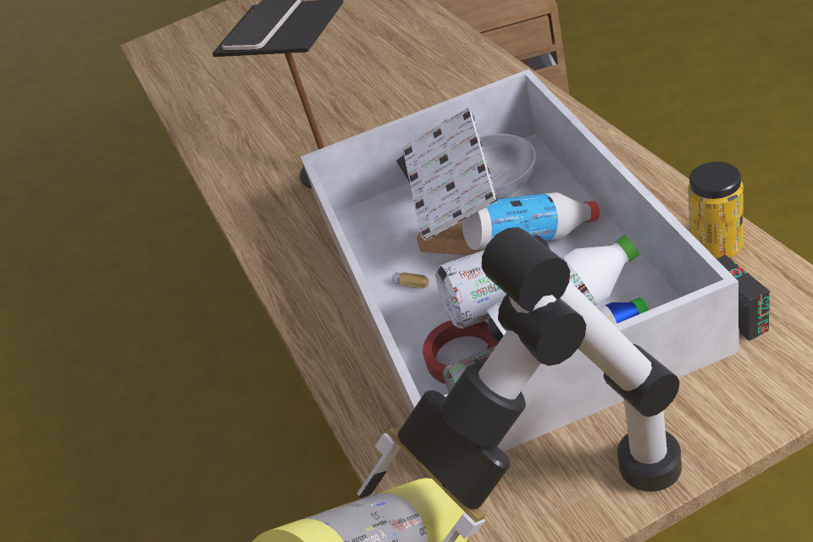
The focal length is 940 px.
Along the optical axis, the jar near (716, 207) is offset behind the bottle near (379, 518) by 0.39 m.
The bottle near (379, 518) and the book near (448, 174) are 0.63 m apart.
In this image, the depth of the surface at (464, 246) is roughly 1.40 m.
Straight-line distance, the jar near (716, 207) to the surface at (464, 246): 0.37 m.
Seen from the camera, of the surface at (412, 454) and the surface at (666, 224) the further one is the surface at (666, 224).
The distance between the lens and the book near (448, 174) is 1.35 m.
